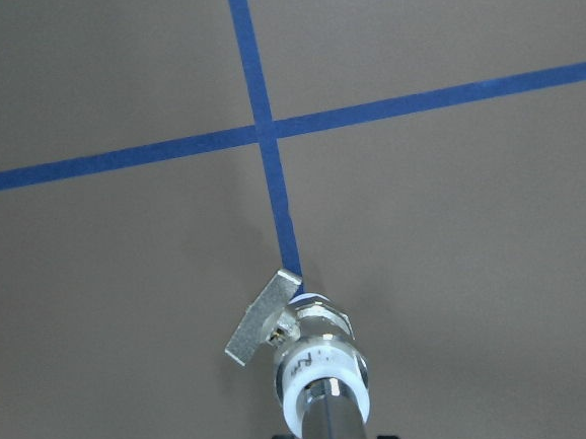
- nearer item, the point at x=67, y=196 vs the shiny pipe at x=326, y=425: shiny pipe at x=326, y=425
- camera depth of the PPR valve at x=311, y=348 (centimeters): 19.4
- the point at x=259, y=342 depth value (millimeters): 223
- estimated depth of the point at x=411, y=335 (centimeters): 27.2
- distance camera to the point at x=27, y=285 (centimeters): 26.3
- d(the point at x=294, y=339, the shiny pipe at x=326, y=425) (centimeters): 5.4
